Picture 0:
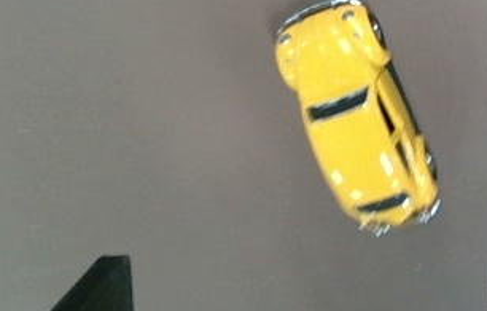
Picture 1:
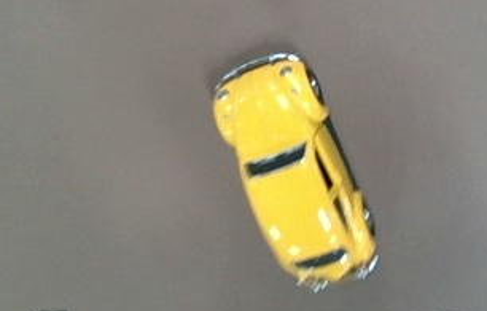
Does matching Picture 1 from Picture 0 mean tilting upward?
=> yes
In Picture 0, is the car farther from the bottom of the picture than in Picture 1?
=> yes
